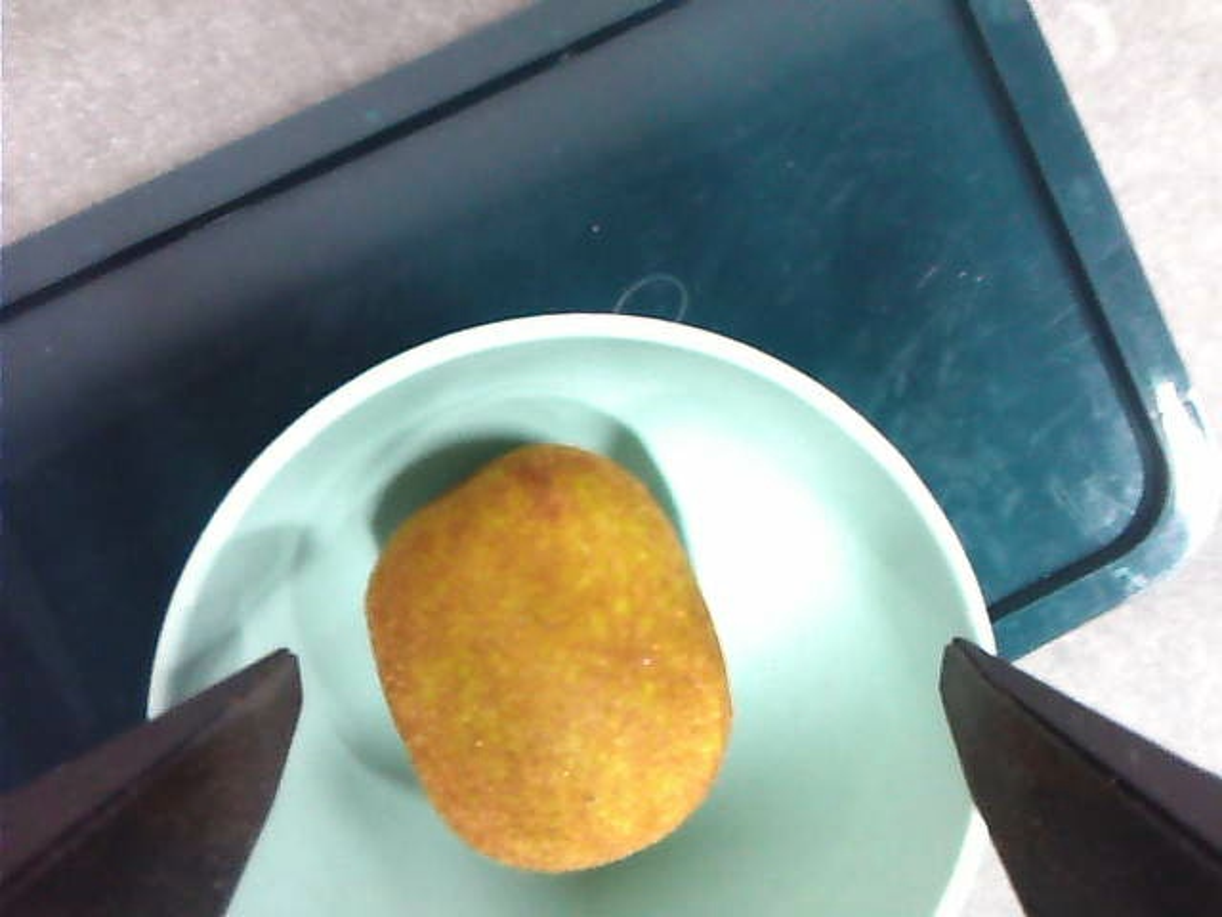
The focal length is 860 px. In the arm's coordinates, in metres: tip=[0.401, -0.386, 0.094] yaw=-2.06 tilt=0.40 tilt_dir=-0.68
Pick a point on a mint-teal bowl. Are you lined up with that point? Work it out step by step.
Mint-teal bowl: pixel (821, 554)
Where the gripper would land: (623, 646)
Offset right in the picture ~ 0.041 m
Offset up in the picture ~ 0.013 m
Picture right, in the arm's axes = (cos(yaw), sin(yaw)) = (cos(-2.06), sin(-2.06)) = (-0.470, -0.883)
Picture up, in the arm's axes = (-sin(yaw), cos(yaw)) = (0.883, -0.470)
Move = offset right * picture right + offset up * picture up = 0.041 * (-0.470, -0.883) + 0.013 * (0.883, -0.470) = (-0.008, -0.042) m
New position = tip + move = (0.401, -0.386) + (-0.008, -0.042) = (0.393, -0.428) m
Length of the move = sqrt((-0.008)**2 + (-0.042)**2) = 0.043 m
Lined up (within 0.02 m)? 0.043 >= 0.02, so no
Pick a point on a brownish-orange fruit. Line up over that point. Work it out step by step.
Brownish-orange fruit: pixel (548, 654)
Where the gripper would land: (623, 646)
Offset right in the picture ~ -0.011 m
Offset up in the picture ~ 0.000 m
Picture right, in the arm's axes = (cos(yaw), sin(yaw)) = (cos(-2.06), sin(-2.06)) = (-0.470, -0.883)
Picture up, in the arm's axes = (-sin(yaw), cos(yaw)) = (0.883, -0.470)
Move = offset right * picture right + offset up * picture up = -0.011 * (-0.470, -0.883) + 0.000 * (0.883, -0.470) = (0.005, 0.010) m
New position = tip + move = (0.401, -0.386) + (0.005, 0.010) = (0.406, -0.376) m
Length of the move = sqrt(0.005**2 + 0.010**2) = 0.011 m
Lined up already (within 0.02 m)? 0.011 < 0.02, so yes
